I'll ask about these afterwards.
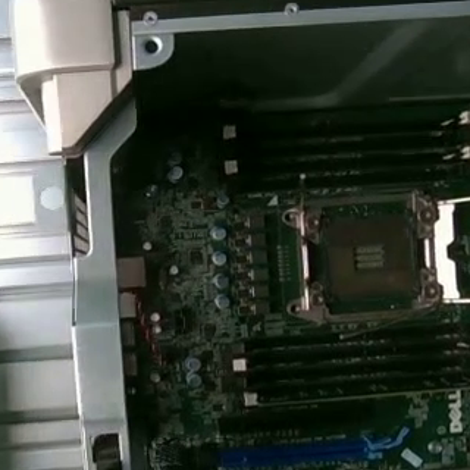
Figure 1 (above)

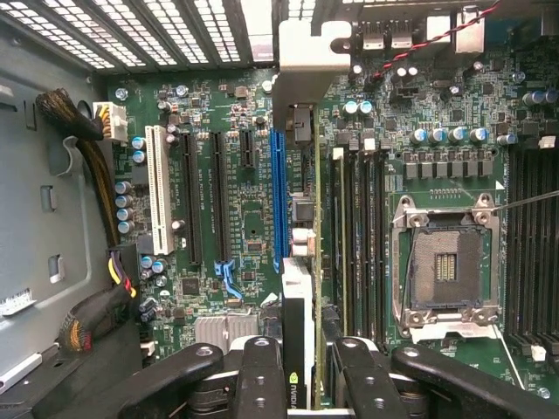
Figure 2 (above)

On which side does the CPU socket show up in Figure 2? right
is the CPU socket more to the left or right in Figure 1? right
